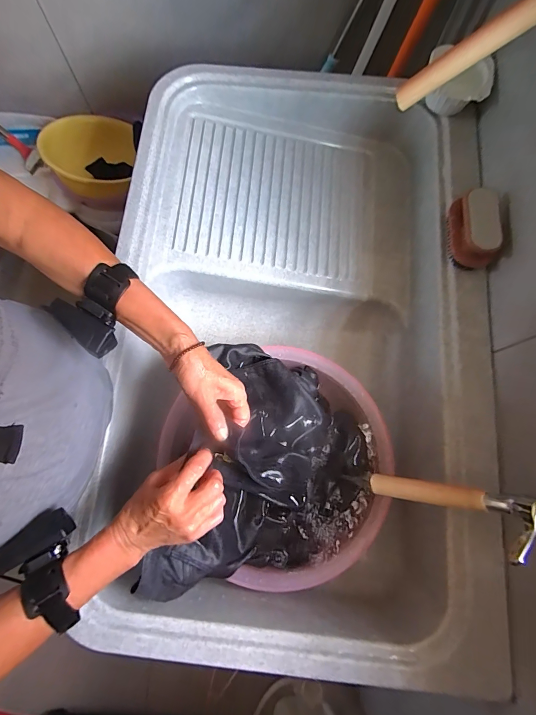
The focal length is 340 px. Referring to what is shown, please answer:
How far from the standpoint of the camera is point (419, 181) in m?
0.642

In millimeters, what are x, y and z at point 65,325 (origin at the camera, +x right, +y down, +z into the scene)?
(-209, -33, 339)

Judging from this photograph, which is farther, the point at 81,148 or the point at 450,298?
the point at 81,148

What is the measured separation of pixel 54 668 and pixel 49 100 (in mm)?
1897

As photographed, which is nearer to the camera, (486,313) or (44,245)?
(44,245)

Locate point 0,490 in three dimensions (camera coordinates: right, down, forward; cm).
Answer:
(-24.7, 12.3, 29.8)

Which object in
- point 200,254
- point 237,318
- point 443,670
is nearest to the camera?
point 443,670

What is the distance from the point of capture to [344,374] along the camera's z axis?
0.560 meters

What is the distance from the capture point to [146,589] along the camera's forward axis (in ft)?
1.274

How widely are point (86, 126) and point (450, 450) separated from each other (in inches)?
46.55

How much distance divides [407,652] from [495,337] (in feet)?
1.350

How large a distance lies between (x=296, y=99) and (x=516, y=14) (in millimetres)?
384

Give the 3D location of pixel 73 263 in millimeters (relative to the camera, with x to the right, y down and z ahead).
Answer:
(-193, -92, 326)

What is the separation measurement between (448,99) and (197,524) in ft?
2.342

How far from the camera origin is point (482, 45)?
0.361 meters

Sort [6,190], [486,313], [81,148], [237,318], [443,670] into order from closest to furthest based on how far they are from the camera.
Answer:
1. [6,190]
2. [443,670]
3. [486,313]
4. [237,318]
5. [81,148]

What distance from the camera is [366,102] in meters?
0.642

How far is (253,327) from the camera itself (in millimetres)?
702

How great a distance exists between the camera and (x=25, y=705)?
1.036 m

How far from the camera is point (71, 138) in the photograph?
930mm

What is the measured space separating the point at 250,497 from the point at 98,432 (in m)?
0.238

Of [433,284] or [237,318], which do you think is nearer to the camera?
[433,284]

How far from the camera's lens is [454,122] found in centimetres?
61.4
